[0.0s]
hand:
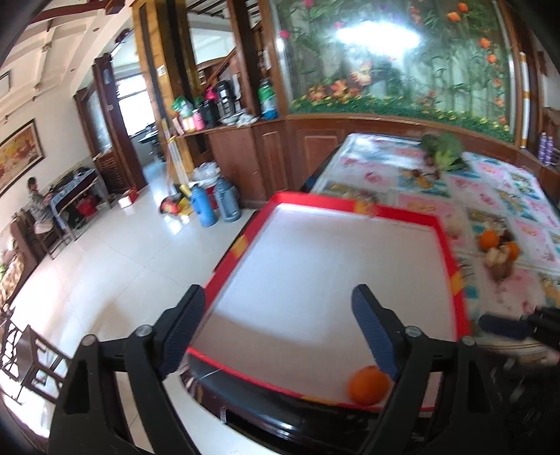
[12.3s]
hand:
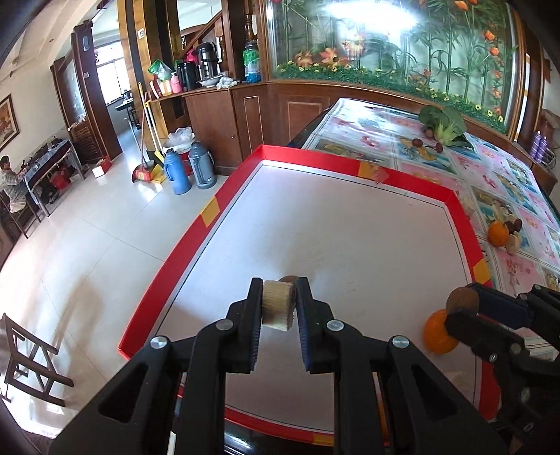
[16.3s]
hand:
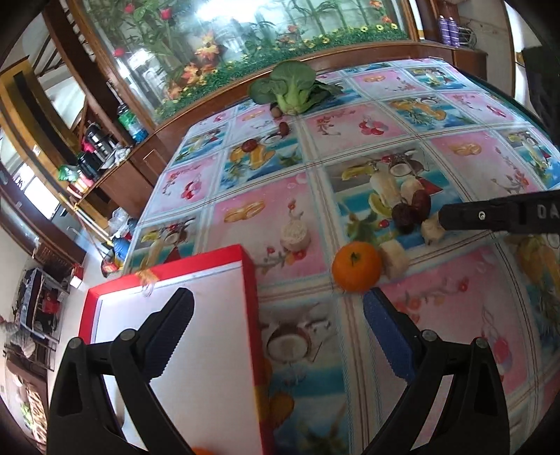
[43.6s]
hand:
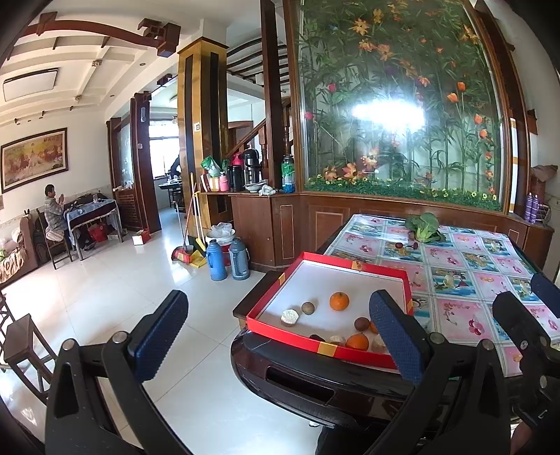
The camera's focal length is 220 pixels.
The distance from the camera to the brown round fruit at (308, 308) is 0.342 m.
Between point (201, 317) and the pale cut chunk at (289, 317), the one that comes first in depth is the pale cut chunk at (289, 317).
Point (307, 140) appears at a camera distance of 1.614 m.
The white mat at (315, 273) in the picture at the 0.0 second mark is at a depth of 0.236 m.
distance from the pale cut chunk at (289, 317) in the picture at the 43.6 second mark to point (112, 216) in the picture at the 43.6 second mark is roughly 3.841 m
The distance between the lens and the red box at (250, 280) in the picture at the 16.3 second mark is 0.164 m.
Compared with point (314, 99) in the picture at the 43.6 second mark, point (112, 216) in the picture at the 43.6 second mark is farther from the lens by 1.414 m.
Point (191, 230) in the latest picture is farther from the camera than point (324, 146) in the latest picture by 0.706 m.
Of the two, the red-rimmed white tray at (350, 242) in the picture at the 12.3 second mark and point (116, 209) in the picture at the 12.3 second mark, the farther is point (116, 209) in the picture at the 12.3 second mark.
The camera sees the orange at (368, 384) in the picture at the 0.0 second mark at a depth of 0.114 m.
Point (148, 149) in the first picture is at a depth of 3.496 m.
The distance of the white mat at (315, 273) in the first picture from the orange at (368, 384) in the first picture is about 0.138 m.
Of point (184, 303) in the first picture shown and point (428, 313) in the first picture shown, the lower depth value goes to point (184, 303) in the first picture shown.
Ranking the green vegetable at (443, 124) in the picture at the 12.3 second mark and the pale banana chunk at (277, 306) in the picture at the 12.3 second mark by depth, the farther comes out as the green vegetable.
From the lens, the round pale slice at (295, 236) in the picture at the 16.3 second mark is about 0.174 m away.
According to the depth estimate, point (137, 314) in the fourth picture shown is 1.301 m from the camera.
